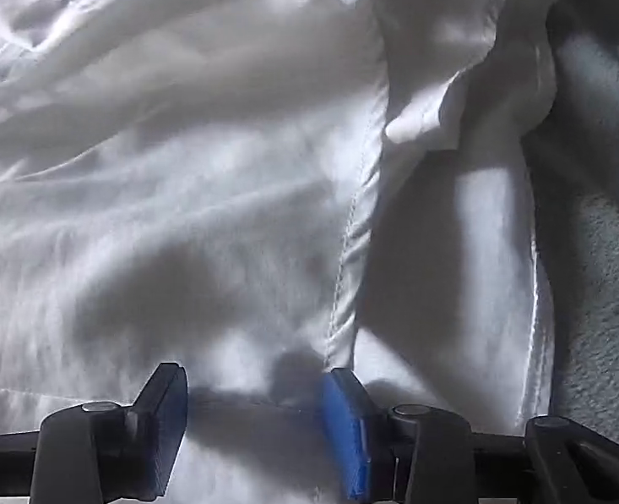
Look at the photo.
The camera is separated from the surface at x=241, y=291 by 16.9 cm.
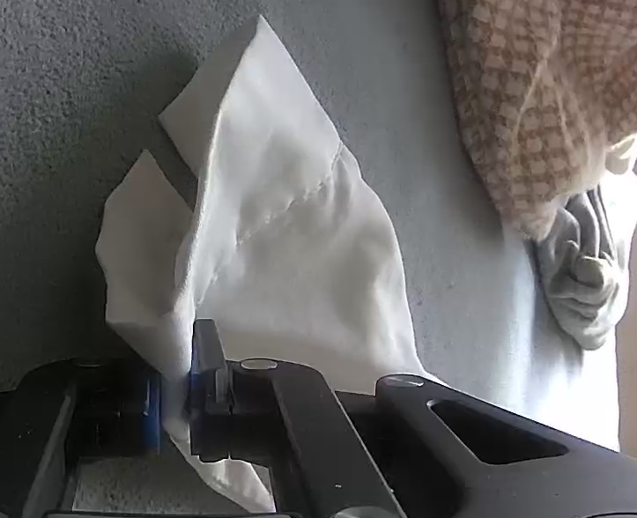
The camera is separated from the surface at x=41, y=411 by 8.3 cm.
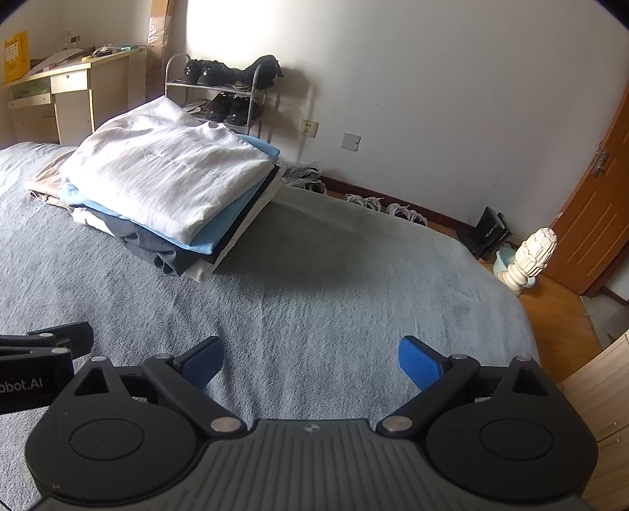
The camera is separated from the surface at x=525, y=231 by 150.1 cm.
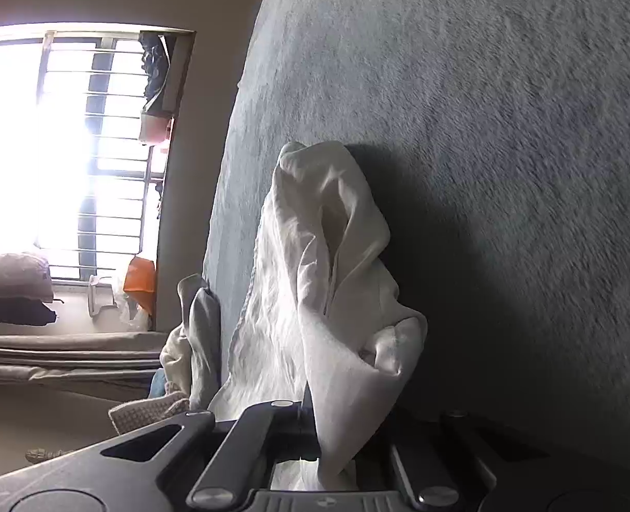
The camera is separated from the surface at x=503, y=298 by 12.6 cm.
